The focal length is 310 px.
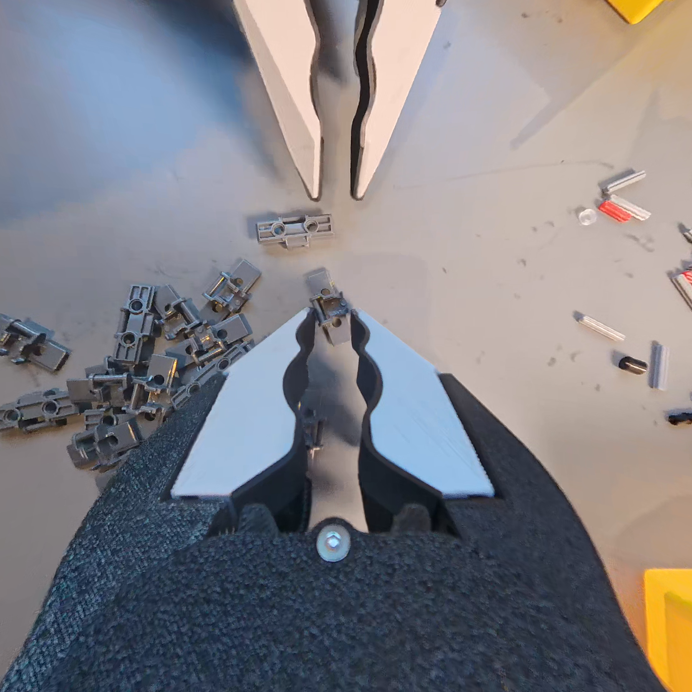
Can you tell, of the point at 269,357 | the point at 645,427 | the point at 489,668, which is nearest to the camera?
the point at 489,668

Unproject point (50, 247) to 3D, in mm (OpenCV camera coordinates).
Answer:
(-146, -48, 147)

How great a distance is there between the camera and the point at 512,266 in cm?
16.7

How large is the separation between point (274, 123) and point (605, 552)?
0.277 meters

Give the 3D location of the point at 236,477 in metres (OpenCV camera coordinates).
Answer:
(-0.023, 0.028, 0.065)

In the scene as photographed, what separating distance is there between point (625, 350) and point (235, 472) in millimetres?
201

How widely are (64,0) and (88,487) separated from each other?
25.0 centimetres

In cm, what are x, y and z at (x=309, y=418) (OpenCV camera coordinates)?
(-1.8, 3.4, 14.6)

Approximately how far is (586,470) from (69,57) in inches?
13.41

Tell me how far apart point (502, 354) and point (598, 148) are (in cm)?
13.0

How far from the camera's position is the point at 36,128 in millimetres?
150

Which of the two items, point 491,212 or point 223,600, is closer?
point 223,600

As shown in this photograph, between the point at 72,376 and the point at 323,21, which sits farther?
the point at 323,21

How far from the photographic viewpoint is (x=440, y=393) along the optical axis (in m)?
0.089

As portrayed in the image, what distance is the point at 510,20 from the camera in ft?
0.582

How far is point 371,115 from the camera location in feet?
0.383

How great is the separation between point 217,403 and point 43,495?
13.0cm

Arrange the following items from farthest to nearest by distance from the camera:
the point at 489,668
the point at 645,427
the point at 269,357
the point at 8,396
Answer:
1. the point at 645,427
2. the point at 8,396
3. the point at 269,357
4. the point at 489,668

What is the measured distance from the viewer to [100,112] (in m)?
0.154

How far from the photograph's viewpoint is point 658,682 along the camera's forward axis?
0.044 metres

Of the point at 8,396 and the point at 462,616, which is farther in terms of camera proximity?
the point at 8,396

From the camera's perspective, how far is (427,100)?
0.170 metres

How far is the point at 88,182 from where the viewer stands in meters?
0.151
